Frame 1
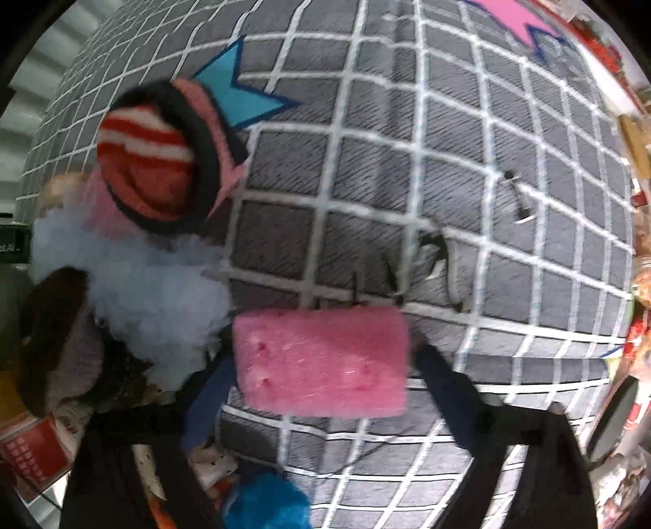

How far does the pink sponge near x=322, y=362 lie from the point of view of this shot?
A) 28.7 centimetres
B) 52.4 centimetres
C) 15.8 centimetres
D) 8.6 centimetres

D) 8.6 centimetres

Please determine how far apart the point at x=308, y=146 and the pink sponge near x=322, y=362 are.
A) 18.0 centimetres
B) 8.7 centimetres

B) 8.7 centimetres

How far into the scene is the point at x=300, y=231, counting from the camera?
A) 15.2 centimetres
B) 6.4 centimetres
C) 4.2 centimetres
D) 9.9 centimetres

D) 9.9 centimetres

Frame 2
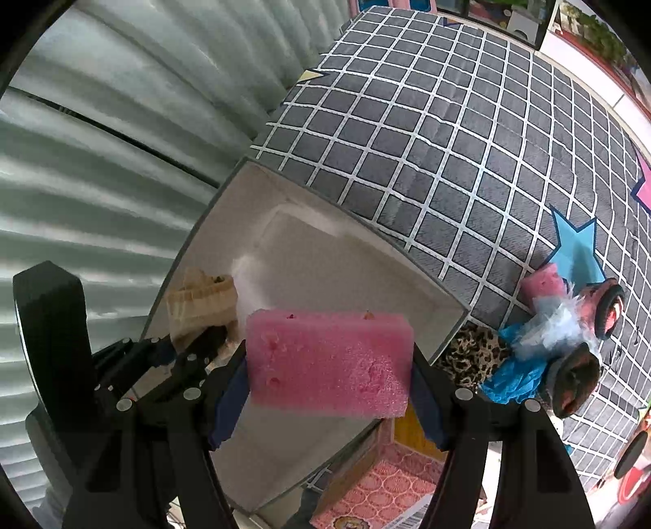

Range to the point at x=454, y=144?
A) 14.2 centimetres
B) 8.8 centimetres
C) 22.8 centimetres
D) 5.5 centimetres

C) 22.8 centimetres

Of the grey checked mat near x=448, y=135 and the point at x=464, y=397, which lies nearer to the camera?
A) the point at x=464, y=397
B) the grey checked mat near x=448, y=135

A) the point at x=464, y=397

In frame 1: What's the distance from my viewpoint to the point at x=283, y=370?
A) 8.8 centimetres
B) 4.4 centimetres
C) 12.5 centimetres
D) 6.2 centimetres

A) 8.8 centimetres

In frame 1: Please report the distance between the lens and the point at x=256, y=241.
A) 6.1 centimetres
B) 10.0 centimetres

B) 10.0 centimetres

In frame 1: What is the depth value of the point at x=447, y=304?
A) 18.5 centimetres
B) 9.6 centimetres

B) 9.6 centimetres

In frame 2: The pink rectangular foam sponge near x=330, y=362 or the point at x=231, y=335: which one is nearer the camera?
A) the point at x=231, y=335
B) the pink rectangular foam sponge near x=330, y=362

B) the pink rectangular foam sponge near x=330, y=362

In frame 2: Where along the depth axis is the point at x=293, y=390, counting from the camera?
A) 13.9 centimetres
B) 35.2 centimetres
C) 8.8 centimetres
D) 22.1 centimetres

C) 8.8 centimetres

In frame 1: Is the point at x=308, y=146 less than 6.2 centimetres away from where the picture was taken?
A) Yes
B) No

B) No

